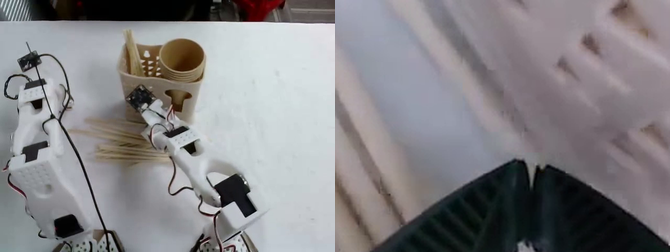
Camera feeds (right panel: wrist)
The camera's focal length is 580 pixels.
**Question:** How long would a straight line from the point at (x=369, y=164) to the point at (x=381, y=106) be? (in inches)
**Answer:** 0.5 in

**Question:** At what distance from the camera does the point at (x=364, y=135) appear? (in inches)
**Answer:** 5.2 in

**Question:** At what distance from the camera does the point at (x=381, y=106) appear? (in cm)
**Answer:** 13.3 cm

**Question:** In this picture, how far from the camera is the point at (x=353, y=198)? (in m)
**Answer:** 0.131 m

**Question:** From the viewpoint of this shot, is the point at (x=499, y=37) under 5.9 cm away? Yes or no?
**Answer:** No

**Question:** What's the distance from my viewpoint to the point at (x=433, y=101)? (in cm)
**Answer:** 13.4 cm

